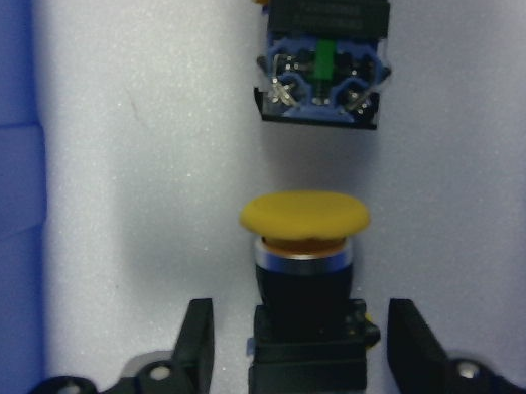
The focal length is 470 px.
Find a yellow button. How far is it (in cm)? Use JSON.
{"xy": [291, 215], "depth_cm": 13.9}
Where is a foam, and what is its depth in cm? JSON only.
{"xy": [161, 149], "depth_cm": 15.7}
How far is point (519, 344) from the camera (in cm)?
16.4
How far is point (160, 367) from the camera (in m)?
0.113
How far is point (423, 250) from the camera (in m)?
0.162
